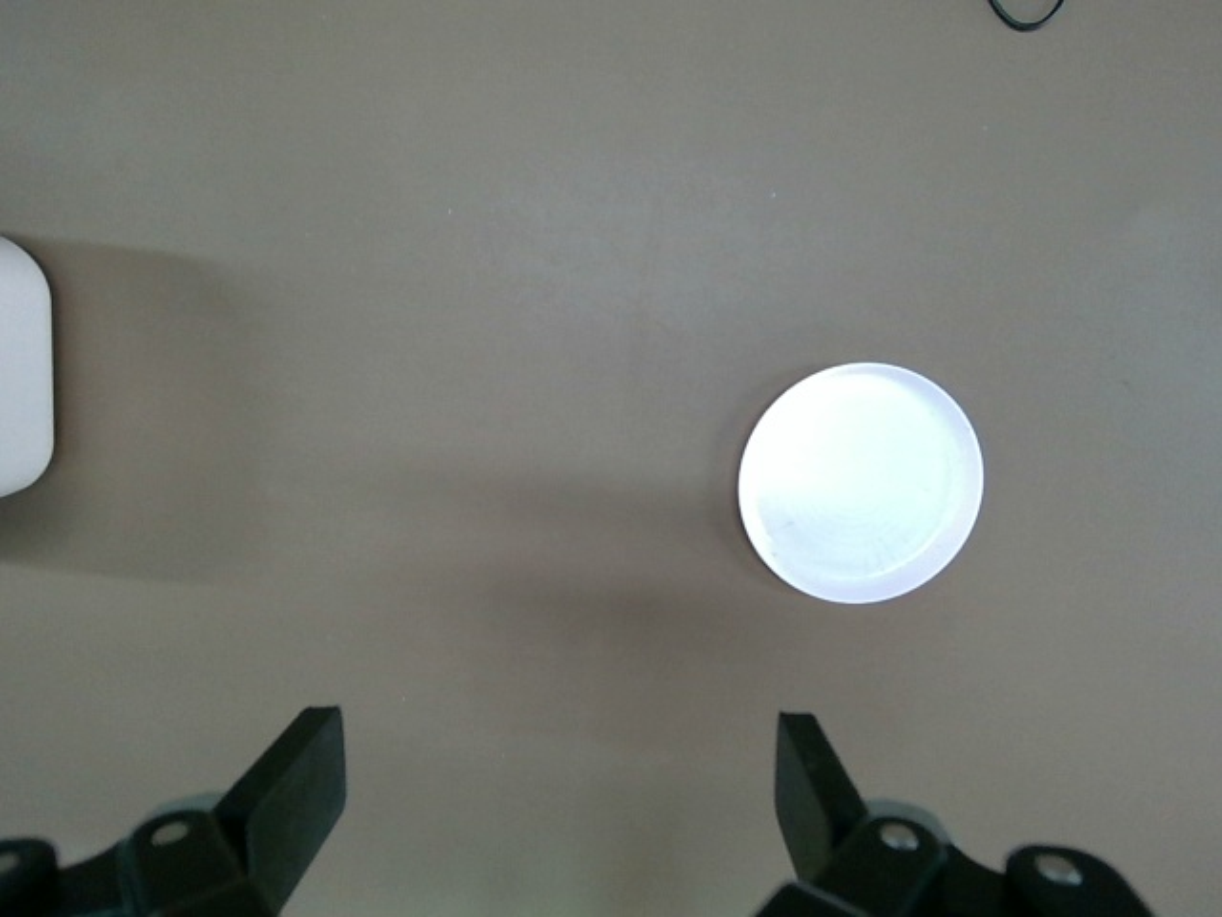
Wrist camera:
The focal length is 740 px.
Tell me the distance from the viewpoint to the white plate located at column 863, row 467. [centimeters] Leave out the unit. 57.0
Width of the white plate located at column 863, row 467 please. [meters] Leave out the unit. 0.185
